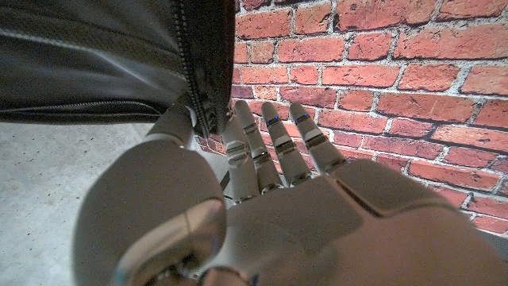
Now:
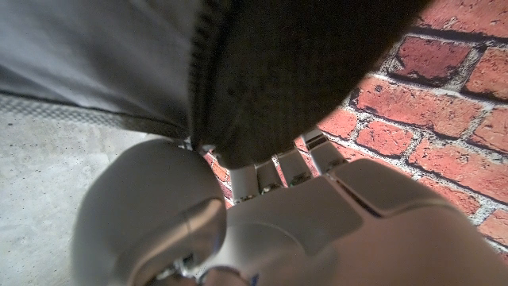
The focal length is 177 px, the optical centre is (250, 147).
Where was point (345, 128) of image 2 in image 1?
[336, 52]
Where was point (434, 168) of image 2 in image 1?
[417, 56]
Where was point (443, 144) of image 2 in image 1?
[418, 31]
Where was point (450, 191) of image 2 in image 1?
[434, 70]
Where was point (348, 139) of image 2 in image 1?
[341, 61]
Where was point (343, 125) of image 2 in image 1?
[333, 50]
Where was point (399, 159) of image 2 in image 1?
[387, 60]
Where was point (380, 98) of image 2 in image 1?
[357, 14]
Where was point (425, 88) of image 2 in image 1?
out of view
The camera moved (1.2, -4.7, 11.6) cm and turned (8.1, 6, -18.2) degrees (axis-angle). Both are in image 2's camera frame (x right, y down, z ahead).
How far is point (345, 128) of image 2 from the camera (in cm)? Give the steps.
Match in image 1: (336, 52)
Lens distortion: small, but non-square pixels can throw off triangulation
Depth ~ 40.4 cm
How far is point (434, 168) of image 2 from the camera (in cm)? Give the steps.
Match in image 1: (417, 56)
Lens distortion: small, but non-square pixels can throw off triangulation
Depth ~ 34.1 cm
